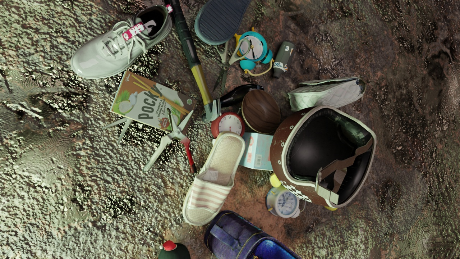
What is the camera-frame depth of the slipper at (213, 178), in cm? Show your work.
Opposite edges: (238, 134), (191, 224)
Real size across the view ≈ 25.9 cm
Size in the image = √((238 − 191)² + (224 − 134)²) = 102 px
Focal length ≈ 330 px
Distance = focal length × real size / size in the image = 330 × 25.9 / 102 = 83.8 cm
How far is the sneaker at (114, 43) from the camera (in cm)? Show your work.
Opposite edges: (76, 74), (169, 15)
Real size across the view ≈ 24.9 cm
Size in the image = √((169 − 76)² + (74 − 15)²) = 110 px
Distance = focal length × real size / size in the image = 330 × 24.9 / 110 = 74.7 cm
